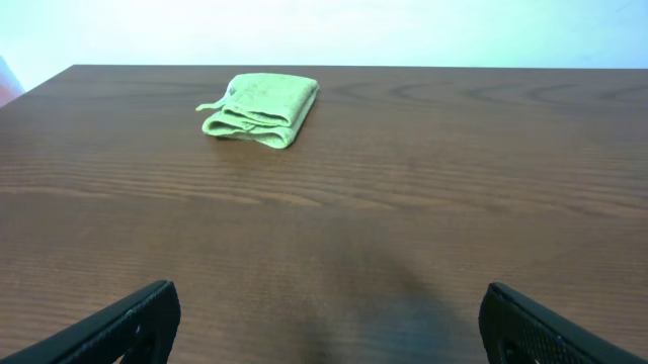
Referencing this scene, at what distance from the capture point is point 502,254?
0.278 m

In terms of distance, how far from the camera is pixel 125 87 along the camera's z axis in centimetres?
55.1

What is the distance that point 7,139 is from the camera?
0.435 meters

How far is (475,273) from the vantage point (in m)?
0.265

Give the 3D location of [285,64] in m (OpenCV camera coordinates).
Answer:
(-0.079, -0.226, 0.628)

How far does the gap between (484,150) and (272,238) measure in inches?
10.59

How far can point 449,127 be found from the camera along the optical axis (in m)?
0.428

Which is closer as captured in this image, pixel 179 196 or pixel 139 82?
pixel 179 196

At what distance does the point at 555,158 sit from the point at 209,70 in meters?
0.556

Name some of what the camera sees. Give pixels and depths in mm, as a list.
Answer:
- cloth (261, 109): 397 mm

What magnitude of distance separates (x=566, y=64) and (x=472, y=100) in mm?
245

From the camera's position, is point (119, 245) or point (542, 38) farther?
point (542, 38)

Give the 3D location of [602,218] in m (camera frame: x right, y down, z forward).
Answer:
(0.258, 0.034, 0.304)

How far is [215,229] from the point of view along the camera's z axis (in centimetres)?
30.7

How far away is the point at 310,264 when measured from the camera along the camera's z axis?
0.276 meters

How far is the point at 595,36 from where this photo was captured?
0.543 meters

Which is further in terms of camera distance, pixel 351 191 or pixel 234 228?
pixel 351 191

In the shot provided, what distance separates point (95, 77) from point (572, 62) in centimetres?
85.0
